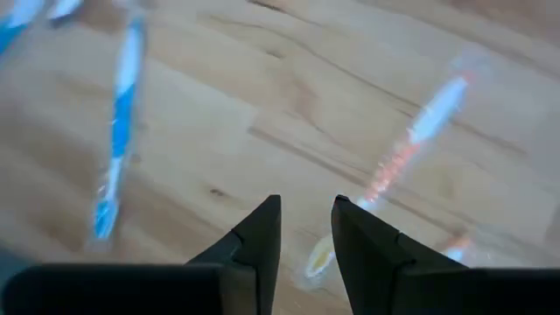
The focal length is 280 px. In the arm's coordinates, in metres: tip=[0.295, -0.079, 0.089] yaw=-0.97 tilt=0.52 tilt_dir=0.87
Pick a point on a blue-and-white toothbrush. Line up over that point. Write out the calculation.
Blue-and-white toothbrush: pixel (129, 66)
Where the gripper would land: (315, 201)
Gap right in the image ≈ -0.156 m
Gap up in the image ≈ 0.114 m
Image right, in the arm's axes = (cos(yaw), sin(yaw)) = (cos(-0.97), sin(-0.97)) = (0.565, -0.825)
Image up, in the arm's axes = (-sin(yaw), cos(yaw)) = (0.825, 0.565)
Move = gap right · image right + gap up · image up = -0.156 · (0.565, -0.825) + 0.114 · (0.825, 0.565) = (0.006, 0.193) m
Target = tip + move = (0.295, -0.079) + (0.006, 0.193) = (0.301, 0.114) m
Length of the move = √(0.006² + 0.193²) = 0.193 m
Lined up before moving (within 0.02 m)? 0.193 ≥ 0.02, so no
